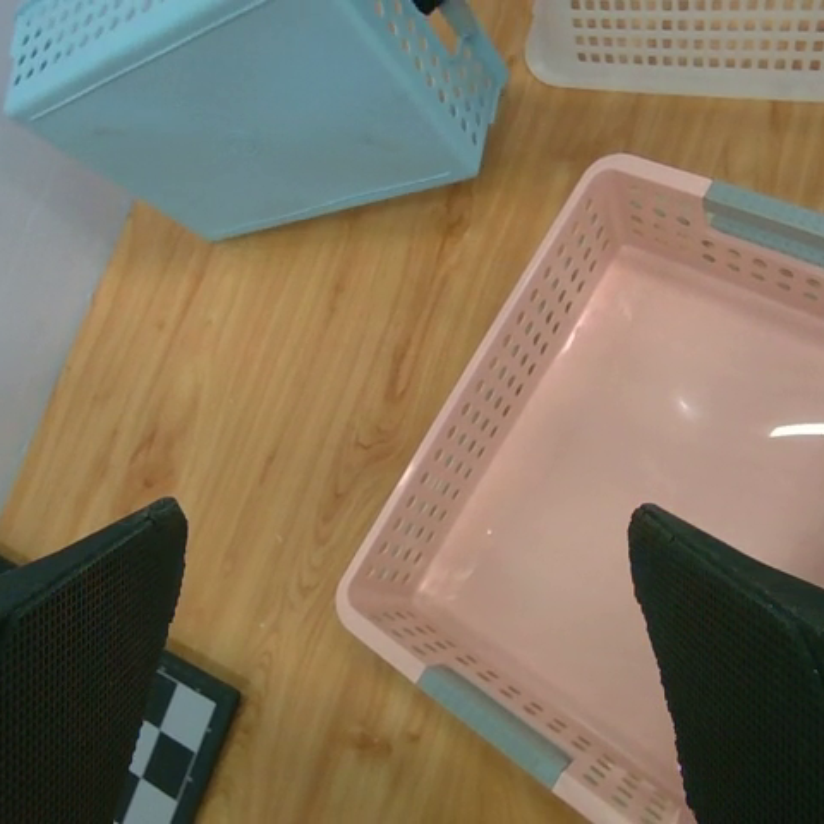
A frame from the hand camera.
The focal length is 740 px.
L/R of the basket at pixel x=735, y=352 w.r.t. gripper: right
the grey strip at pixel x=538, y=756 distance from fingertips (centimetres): 25
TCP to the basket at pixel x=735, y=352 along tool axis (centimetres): 23
